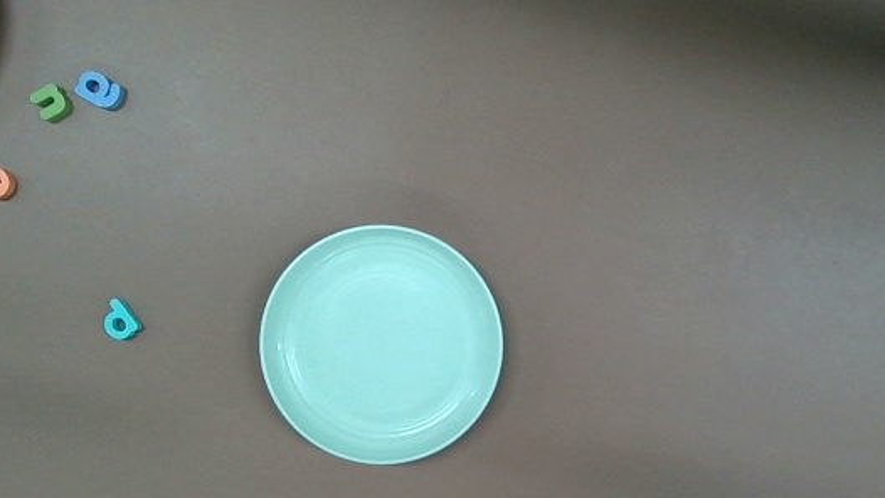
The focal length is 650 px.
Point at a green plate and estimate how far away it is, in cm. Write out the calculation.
Location: (381, 330)
Endpoints: (259, 344), (502, 344)
Span in pixels = 502 - 259 = 243 px
True span ≈ 19.9 cm
Depth = focal length * true span / span in pixels = 650 * 19.9 / 243 = 53.2 cm
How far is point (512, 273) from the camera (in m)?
0.560
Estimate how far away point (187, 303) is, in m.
0.550
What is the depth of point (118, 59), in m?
0.529
